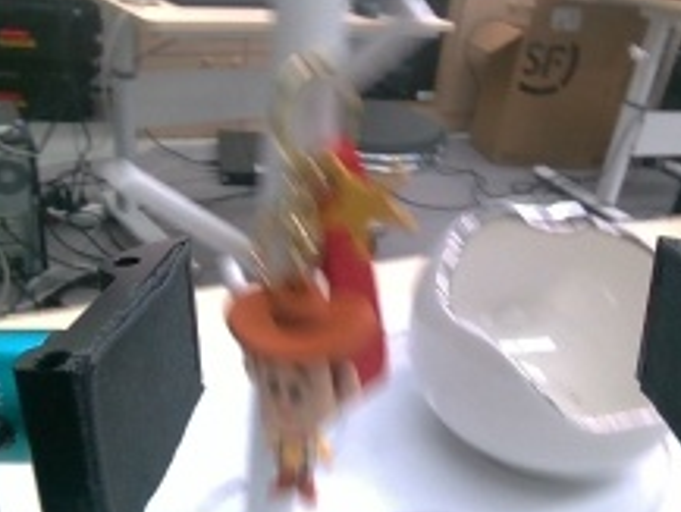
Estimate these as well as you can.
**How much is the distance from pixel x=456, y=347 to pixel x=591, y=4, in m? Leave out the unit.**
2.615

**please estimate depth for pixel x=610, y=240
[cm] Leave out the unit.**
33.9

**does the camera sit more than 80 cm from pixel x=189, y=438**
Nope

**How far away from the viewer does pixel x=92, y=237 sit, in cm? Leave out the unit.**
182.3

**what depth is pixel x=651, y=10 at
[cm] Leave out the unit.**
218.7

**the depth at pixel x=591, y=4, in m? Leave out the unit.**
2.534

